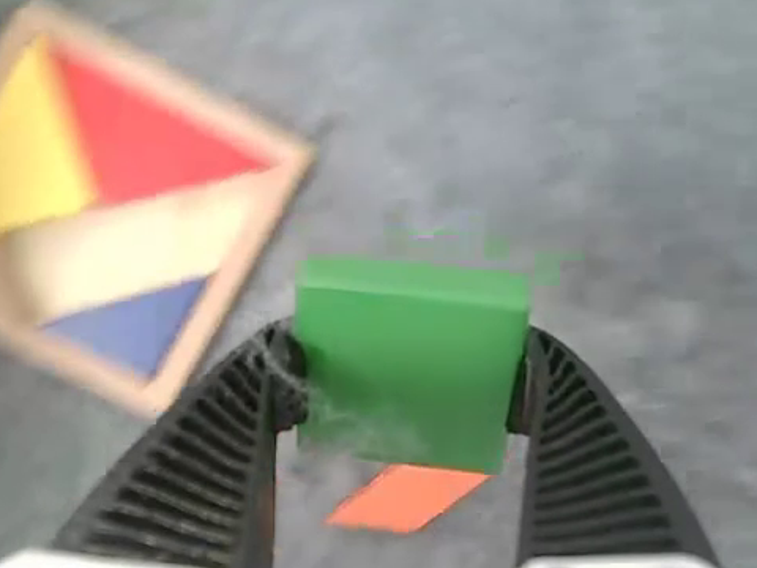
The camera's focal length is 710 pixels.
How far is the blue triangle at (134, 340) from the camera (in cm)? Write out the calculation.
True size ≈ 3.0 cm
Edge pixels: (123, 300), (145, 376)
Apparent size = √((145 − 123)² + (376 − 300)²) = 79 px
Depth = focal length × true size / apparent size = 710 × 3.0 / 79 = 27.0 cm
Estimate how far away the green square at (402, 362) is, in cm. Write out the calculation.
True size ≈ 3.5 cm
Edge pixels: (307, 352), (514, 374)
Apparent size = √((514 − 307)² + (374 − 352)²) = 208 px
Depth = focal length × true size / apparent size = 710 × 3.5 / 208 = 11.9 cm
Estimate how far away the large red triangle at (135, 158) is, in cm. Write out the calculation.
True size ≈ 4.4 cm
Edge pixels: (112, 202), (165, 103)
Apparent size = √((165 − 112)² + (202 − 103)²) = 112 px
Depth = focal length × true size / apparent size = 710 × 4.4 / 112 = 27.9 cm
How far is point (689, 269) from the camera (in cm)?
31.4
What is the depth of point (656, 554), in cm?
8.2
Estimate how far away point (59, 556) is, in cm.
7.6
